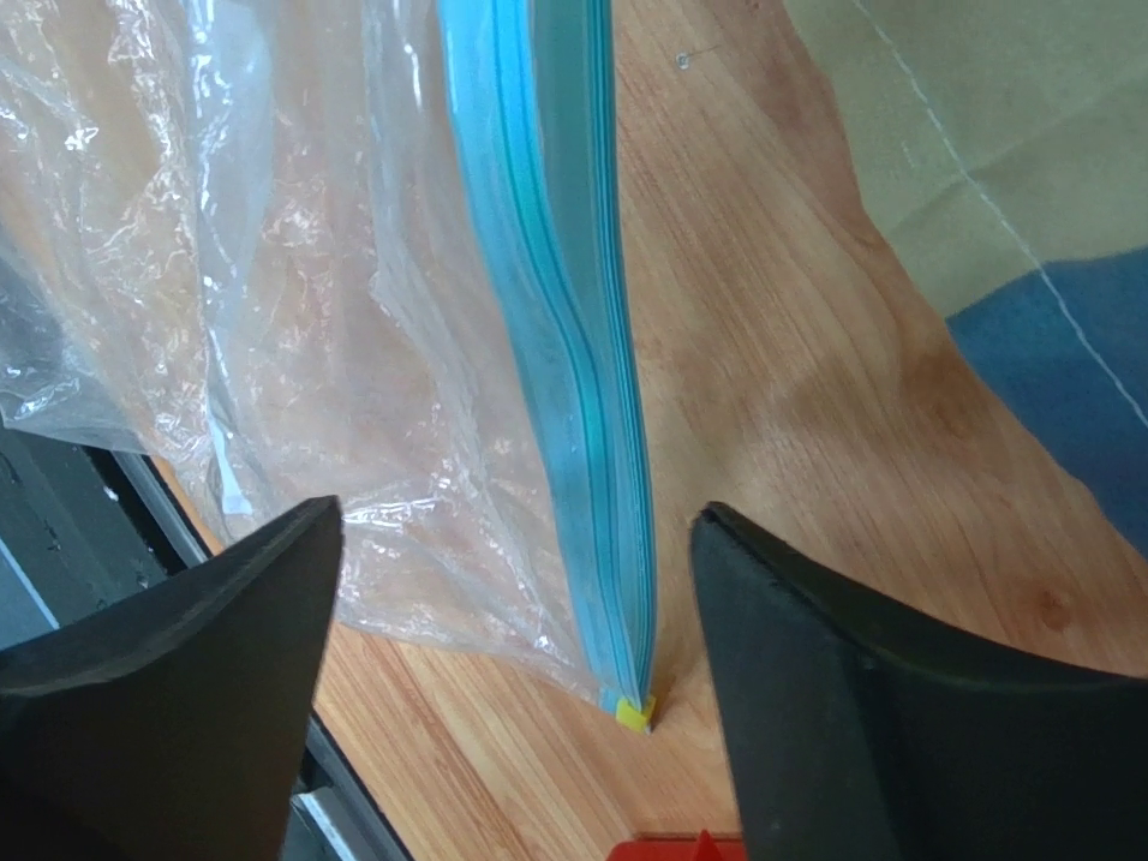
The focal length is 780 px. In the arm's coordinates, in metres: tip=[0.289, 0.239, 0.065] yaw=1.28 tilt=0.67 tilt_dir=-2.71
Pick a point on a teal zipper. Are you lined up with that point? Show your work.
Teal zipper: at (531, 100)
Spot straight below the gripper: (612, 425)
Offset right in the picture: about 0.013 m (measured parallel to the ground, though from here the point appears left of the landing spot)
Offset up in the picture: about 0.074 m
Picture right, in the arm's axes = (cos(yaw), sin(yaw)) = (cos(1.28), sin(1.28)) = (0.287, 0.958)
Picture up, in the arm's axes = (-sin(yaw), cos(yaw)) = (-0.958, 0.287)
Move = offset right * picture right + offset up * picture up = 0.013 * (0.287, 0.958) + 0.074 * (-0.958, 0.287) = (-0.067, 0.034) m
New position = tip + move = (0.289, 0.239) + (-0.067, 0.034) = (0.222, 0.273) m
Length of the move = sqrt((-0.067)^2 + 0.034^2) = 0.075 m
Lined up (within 0.02 m)? 0.075 >= 0.02, so no
